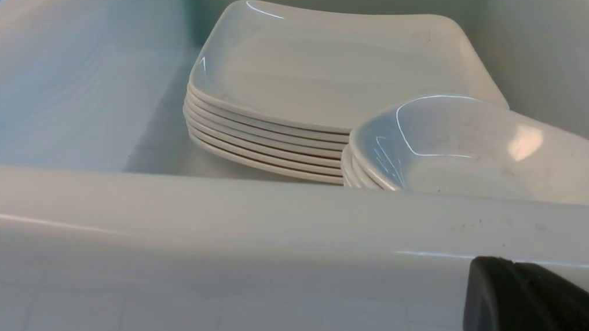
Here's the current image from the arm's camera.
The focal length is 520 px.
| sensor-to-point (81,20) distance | 33.6cm |
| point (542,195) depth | 27.7cm |
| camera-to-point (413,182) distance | 29.9cm |
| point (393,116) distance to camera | 31.4cm |
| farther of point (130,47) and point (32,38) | Point (130,47) |
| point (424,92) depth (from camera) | 45.1cm |
